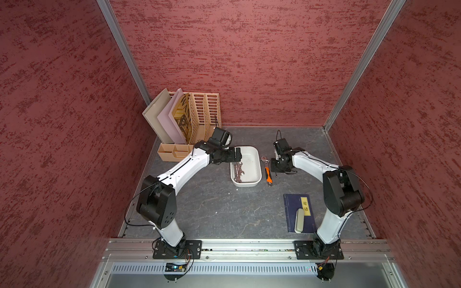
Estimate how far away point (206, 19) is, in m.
0.76
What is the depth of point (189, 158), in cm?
56.1
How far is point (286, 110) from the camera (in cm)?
116.9
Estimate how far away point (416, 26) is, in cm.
65.7
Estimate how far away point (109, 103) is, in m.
0.77
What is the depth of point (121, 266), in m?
0.72
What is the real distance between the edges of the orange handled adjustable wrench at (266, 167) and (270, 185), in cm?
10.7
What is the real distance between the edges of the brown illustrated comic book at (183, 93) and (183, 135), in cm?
24.0
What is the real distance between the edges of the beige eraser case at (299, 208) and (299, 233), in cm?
11.1
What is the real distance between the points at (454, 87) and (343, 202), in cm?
50.9
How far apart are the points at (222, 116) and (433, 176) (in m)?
1.01
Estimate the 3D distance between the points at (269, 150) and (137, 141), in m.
0.78
